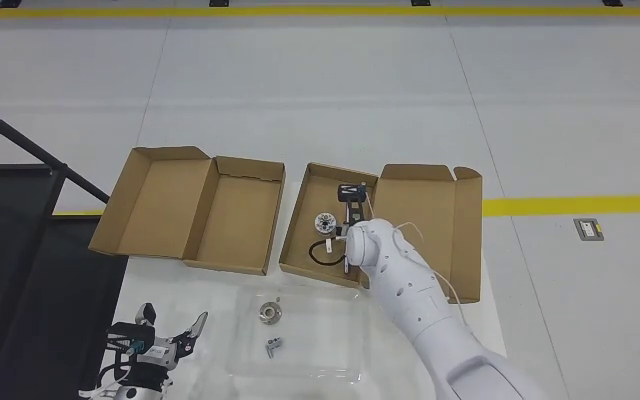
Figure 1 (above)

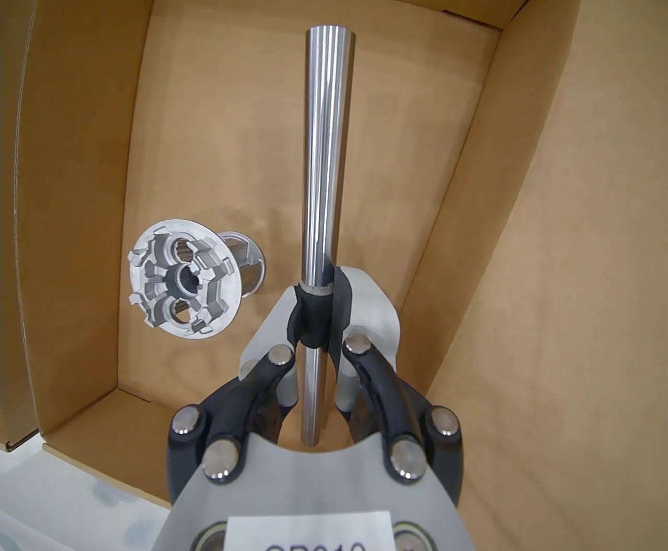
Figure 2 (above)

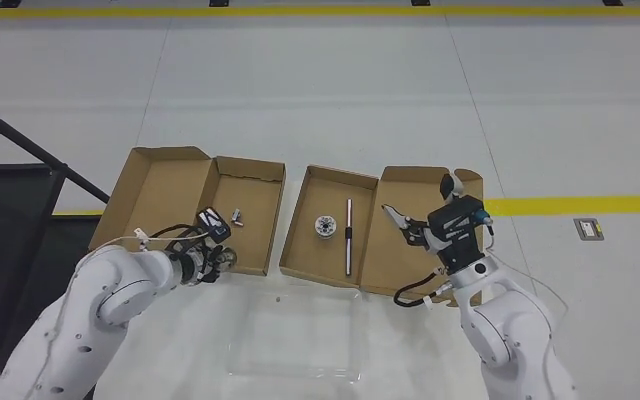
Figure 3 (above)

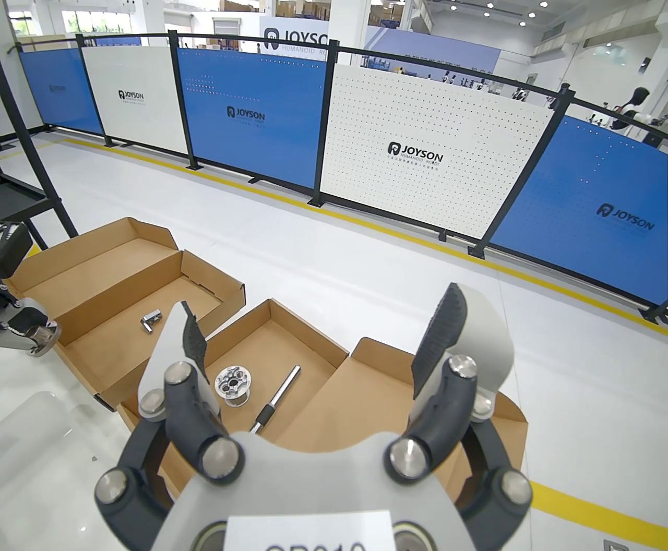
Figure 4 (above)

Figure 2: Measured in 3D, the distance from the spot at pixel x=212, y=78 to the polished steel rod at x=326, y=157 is twelve centimetres.
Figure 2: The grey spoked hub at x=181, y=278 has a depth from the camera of thirteen centimetres.
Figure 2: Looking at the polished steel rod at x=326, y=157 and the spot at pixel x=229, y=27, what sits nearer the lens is the polished steel rod at x=326, y=157.
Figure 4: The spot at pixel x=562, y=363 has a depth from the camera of one hundred eleven centimetres.
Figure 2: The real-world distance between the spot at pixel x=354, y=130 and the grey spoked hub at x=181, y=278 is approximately twelve centimetres.
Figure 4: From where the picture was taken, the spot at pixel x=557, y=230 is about one hundred forty-one centimetres away.
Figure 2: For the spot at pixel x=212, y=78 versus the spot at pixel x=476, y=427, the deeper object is the spot at pixel x=212, y=78.
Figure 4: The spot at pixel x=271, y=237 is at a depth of one hundred fifty-one centimetres.
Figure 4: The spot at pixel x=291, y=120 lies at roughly one hundred sixty-five centimetres from the camera.
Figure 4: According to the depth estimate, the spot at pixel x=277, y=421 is forty-one centimetres from the camera.
